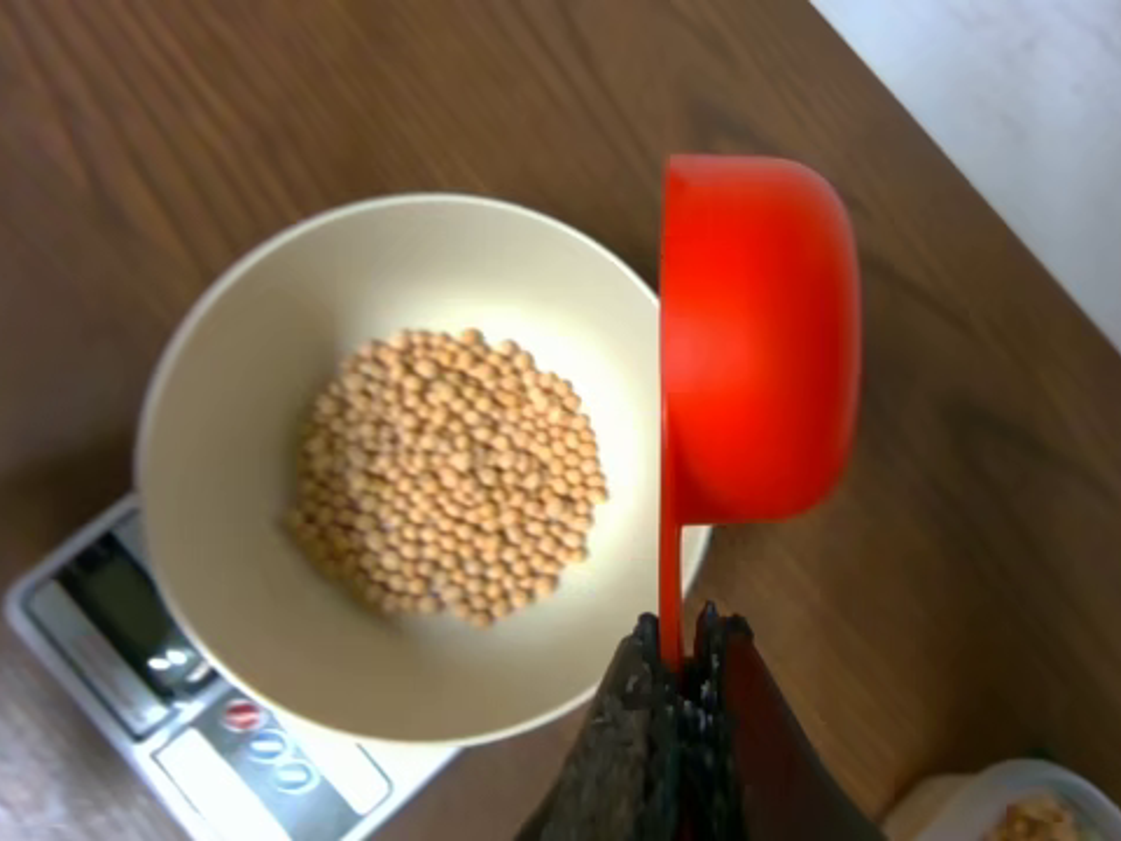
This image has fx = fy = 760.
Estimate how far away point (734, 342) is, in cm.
10.2
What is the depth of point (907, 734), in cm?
34.9
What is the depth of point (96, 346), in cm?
30.5
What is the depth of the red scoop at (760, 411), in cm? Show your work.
Physical size ~ 2.8 cm
Edge pixels: (663, 410), (854, 412)
Apparent size = sqrt((854 - 663)**2 + (412 - 410)**2) = 191 px
Distance = focal length * physical size / apparent size = 760 * 2.8 / 191 = 11.1 cm
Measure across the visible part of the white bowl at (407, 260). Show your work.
Physical size ~ 16.4 cm
Edge pixels: (390, 740), (404, 198)
Apparent size = sqrt((404 - 390)**2 + (740 - 198)**2) = 542 px
